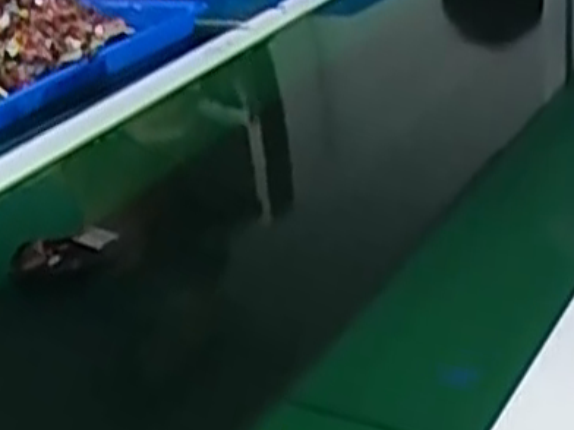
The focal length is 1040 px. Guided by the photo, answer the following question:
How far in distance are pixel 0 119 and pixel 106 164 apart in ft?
1.644

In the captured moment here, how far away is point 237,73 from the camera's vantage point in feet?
3.795

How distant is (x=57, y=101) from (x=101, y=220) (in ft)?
1.900

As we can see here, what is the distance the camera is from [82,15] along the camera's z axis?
1034 mm

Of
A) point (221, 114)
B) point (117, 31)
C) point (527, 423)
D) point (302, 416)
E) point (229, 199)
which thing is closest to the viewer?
point (527, 423)

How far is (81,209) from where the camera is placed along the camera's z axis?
1.375 metres

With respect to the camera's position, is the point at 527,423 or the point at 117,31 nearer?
the point at 527,423

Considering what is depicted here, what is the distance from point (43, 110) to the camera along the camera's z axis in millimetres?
829

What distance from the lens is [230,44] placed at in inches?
37.24

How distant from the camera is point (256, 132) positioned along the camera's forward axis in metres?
2.409

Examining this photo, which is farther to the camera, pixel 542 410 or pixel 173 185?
pixel 173 185

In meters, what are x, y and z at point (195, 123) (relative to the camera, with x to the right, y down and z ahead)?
(-0.110, -0.110, 1.245)

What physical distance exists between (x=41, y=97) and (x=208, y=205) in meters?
0.589

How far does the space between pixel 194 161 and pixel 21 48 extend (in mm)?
456

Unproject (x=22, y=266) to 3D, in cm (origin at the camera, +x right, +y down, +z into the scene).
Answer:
(-15.2, 3.0, 59.7)

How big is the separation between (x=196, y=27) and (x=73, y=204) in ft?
1.422

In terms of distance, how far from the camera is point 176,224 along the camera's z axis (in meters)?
1.413

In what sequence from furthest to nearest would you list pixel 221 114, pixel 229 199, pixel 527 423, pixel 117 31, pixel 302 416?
1. pixel 229 199
2. pixel 221 114
3. pixel 117 31
4. pixel 302 416
5. pixel 527 423

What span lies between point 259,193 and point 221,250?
117.5cm

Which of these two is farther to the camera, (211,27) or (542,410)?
(211,27)

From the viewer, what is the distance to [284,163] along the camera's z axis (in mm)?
2567

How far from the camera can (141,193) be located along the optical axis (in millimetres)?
1355

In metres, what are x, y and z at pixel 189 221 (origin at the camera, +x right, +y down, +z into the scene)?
(-0.133, 0.009, 1.417)
